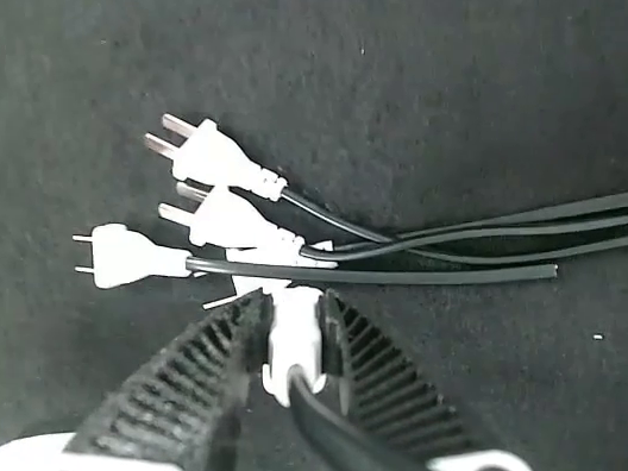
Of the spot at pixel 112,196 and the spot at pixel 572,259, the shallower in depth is the spot at pixel 572,259.
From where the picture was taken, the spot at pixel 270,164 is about 20.1 centimeters away.
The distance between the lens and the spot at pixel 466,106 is 18.4 centimeters.
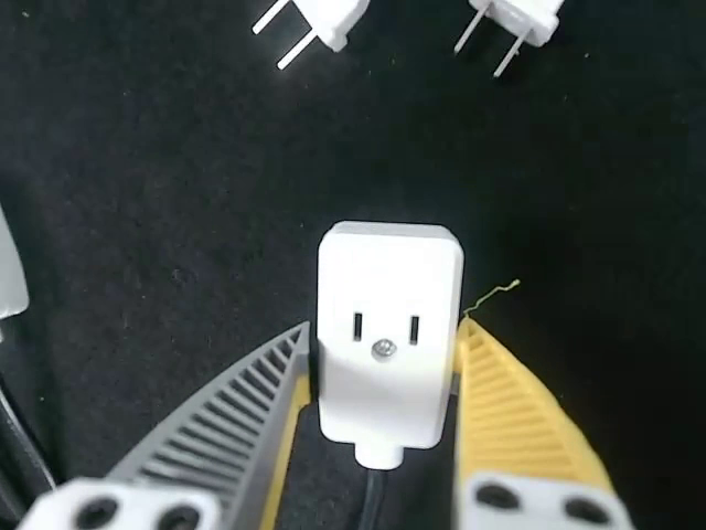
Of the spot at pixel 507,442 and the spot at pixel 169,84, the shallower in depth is the spot at pixel 507,442.
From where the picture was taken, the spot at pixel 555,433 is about 8.8 centimeters away.
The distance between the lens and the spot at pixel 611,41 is 13.9 centimeters.
